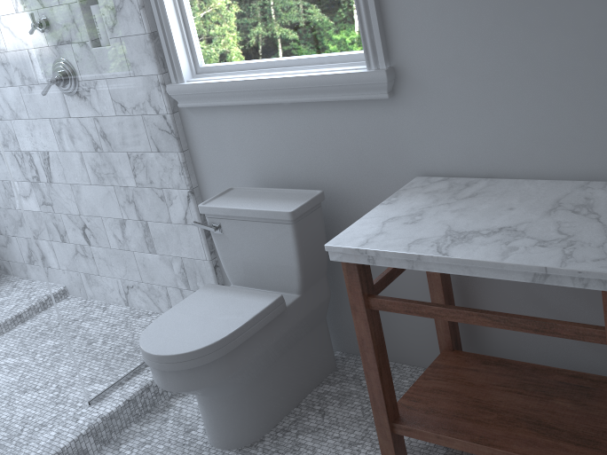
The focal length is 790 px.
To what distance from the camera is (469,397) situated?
2.41m

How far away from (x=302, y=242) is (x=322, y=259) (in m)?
0.16

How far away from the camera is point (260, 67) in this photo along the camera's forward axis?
284 cm

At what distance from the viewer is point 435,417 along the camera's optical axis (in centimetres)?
236

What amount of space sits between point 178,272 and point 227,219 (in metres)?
2.98

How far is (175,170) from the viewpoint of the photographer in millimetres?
5699

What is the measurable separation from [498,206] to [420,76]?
505mm

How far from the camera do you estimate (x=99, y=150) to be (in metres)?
5.53

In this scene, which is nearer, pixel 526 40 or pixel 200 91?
pixel 526 40

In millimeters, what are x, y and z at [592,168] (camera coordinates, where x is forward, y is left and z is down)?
(2213, -818, -166)

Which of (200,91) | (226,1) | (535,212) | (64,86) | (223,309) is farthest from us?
(226,1)

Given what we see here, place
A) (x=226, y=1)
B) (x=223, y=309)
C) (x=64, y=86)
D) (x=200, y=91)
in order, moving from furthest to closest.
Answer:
(x=226, y=1) → (x=64, y=86) → (x=200, y=91) → (x=223, y=309)

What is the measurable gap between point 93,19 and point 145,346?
12.9ft

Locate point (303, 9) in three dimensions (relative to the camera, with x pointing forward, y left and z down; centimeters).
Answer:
(1422, -1, -399)

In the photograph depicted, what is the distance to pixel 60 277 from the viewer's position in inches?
221

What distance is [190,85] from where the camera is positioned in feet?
9.76

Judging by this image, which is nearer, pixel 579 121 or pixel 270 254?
pixel 579 121

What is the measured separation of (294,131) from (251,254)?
468 mm

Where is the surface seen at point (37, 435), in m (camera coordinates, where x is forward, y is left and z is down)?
(4.35, 1.44, 1.12)

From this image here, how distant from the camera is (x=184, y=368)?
2445 millimetres

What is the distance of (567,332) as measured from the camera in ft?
6.17

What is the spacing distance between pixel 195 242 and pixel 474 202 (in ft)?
12.3

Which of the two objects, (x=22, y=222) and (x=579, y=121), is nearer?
(x=579, y=121)
